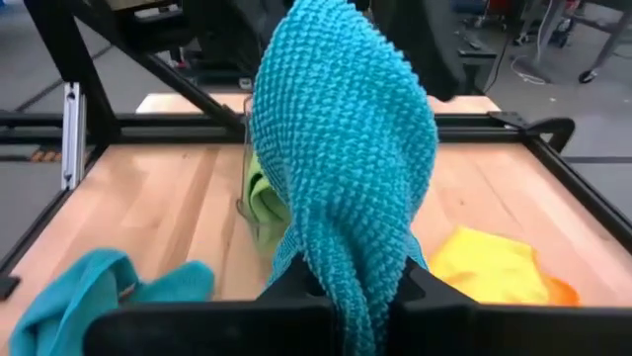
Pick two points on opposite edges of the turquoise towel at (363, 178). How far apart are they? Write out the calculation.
Actual size ≈ 3.7 cm
Endpoints: (268, 178), (430, 178)
Size in pixels = 430 − 268 = 162 px
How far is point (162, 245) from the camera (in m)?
0.374
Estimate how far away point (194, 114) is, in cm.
56.2
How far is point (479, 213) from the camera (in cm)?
43.2
